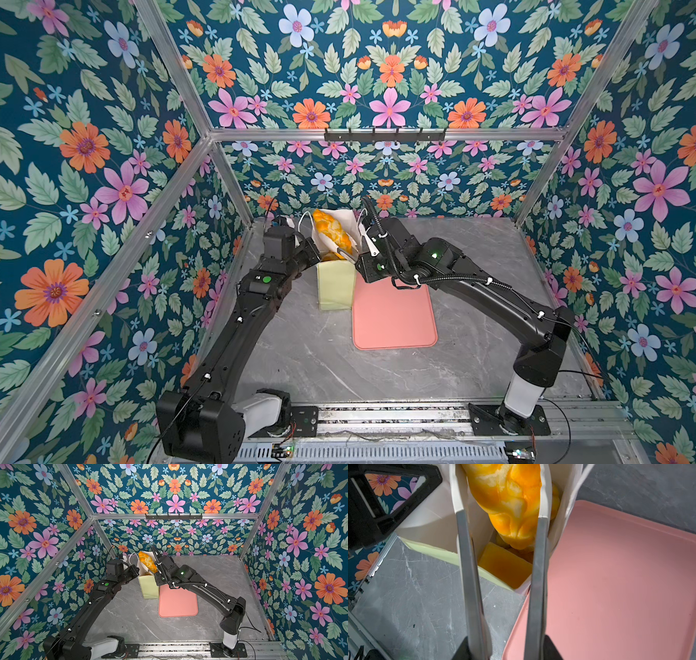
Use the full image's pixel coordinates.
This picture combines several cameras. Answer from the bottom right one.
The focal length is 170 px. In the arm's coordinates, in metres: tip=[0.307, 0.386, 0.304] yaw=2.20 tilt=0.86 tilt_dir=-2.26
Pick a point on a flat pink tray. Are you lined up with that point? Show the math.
Flat pink tray: pixel (621, 596)
Going straight down, the gripper lands at: (504, 644)
Gap right in the picture ≈ 0.149 m
Gap up in the picture ≈ 0.044 m
Picture right, in the arm's axes = (cos(yaw), sin(yaw)) = (cos(2.20), sin(2.20)) = (-0.589, 0.808)
Picture up, in the arm's axes = (-sin(yaw), cos(yaw)) = (-0.808, -0.589)
Move = gap right × picture right + gap up × picture up = 0.149 × (-0.589, 0.808) + 0.044 × (-0.808, -0.589) = (-0.123, 0.094) m
Goal = tip + move = (0.307, 0.386) + (-0.123, 0.094) = (0.184, 0.480) m
Length of the move = √((-0.123)² + 0.094²) = 0.155 m
Lined up (within 0.02 m)? 0.155 ≥ 0.02, so no
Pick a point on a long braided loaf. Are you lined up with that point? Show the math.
Long braided loaf: pixel (500, 470)
Going straight down, the gripper lands at: (504, 644)
Gap right in the picture ≈ -0.002 m
Gap up in the picture ≈ 0.111 m
Picture right, in the arm's axes = (cos(yaw), sin(yaw)) = (cos(2.20), sin(2.20)) = (-0.589, 0.808)
Picture up, in the arm's axes = (-sin(yaw), cos(yaw)) = (-0.808, -0.589)
Move = gap right × picture right + gap up × picture up = -0.002 × (-0.589, 0.808) + 0.111 × (-0.808, -0.589) = (-0.089, -0.067) m
Goal = tip + move = (0.307, 0.386) + (-0.089, -0.067) = (0.218, 0.319) m
Length of the move = √((-0.089)² + (-0.067)²) = 0.111 m
Lined up (within 0.02 m)? 0.111 ≥ 0.02, so no
